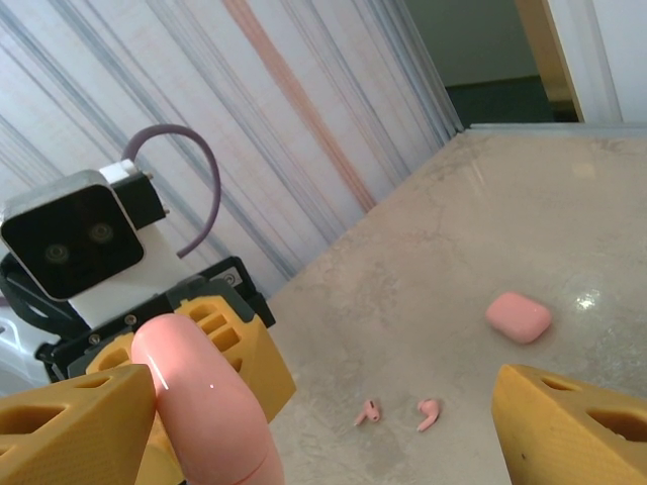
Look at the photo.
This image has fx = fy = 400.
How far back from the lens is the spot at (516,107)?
2542 mm
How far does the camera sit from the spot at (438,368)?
430 mm
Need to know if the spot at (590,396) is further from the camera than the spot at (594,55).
no
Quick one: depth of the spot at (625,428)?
72 mm
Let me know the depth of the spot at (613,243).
420 mm
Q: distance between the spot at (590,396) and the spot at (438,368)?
380 mm
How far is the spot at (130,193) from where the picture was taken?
174 mm
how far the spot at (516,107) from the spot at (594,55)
2190 mm
